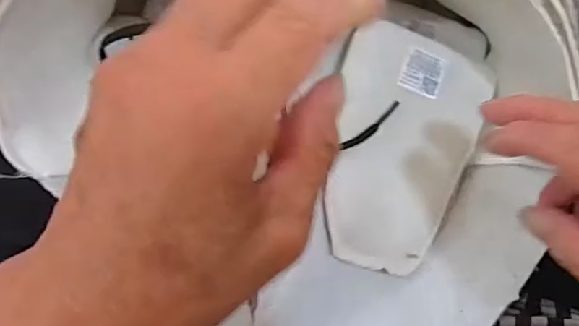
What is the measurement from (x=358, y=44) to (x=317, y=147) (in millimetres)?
157

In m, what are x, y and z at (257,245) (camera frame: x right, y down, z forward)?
(-0.008, 0.022, 0.136)

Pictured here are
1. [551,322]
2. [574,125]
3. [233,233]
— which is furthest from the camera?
[551,322]

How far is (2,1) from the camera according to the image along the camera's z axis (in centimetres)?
28.4

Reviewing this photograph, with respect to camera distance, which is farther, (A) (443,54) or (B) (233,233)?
(A) (443,54)

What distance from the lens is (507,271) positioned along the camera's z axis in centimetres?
26.8

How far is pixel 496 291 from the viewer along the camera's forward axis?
0.27 metres

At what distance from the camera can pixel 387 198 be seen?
0.29 metres

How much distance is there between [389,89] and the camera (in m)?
0.29

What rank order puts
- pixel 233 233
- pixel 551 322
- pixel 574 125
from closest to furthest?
pixel 233 233, pixel 574 125, pixel 551 322

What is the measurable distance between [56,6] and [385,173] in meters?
0.21

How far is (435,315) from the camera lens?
0.28 metres

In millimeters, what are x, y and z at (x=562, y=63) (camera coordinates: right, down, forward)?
(136, -50, 240)

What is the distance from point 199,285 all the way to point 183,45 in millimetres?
61

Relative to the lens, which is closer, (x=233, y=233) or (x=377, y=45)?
(x=233, y=233)

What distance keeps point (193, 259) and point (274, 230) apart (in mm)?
23

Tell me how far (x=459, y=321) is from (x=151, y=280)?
0.20 metres

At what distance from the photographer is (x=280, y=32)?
126 millimetres

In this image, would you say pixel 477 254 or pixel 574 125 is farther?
pixel 477 254

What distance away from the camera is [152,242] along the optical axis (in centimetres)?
12.5

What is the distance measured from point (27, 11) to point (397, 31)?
207 mm

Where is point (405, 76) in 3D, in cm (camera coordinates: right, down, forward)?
(6.8, -5.1, 29.2)

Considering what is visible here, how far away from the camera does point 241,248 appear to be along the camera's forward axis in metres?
0.13
